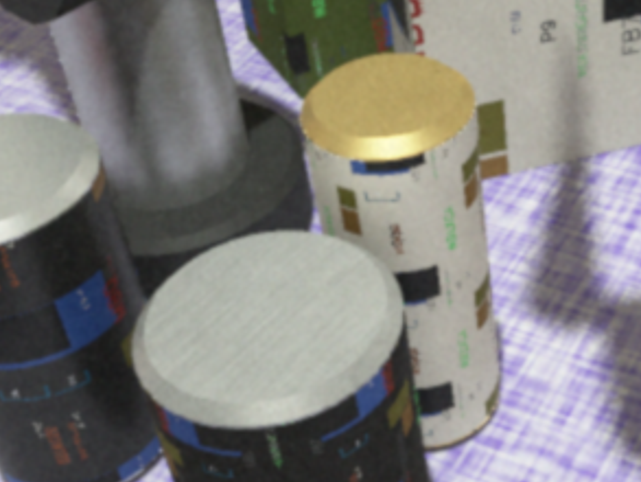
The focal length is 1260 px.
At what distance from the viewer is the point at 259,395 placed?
1.065 feet

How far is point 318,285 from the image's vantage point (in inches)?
13.86

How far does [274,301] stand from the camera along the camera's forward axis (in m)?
0.350

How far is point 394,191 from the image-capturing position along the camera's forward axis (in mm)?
366
